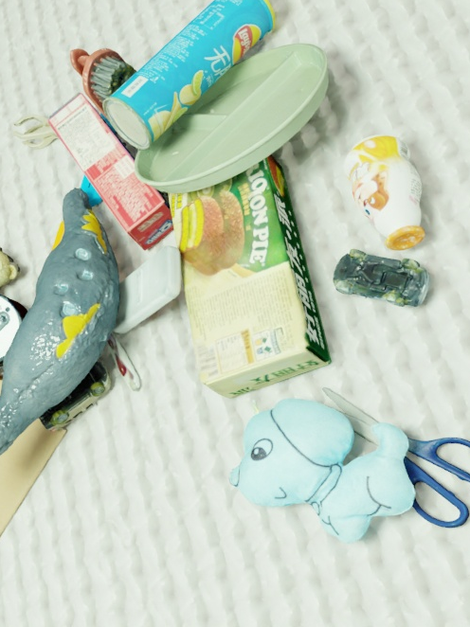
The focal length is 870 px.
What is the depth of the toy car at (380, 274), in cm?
79.6
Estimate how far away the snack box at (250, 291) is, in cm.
86.6
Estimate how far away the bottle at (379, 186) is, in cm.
80.6
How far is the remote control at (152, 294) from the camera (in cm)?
91.3
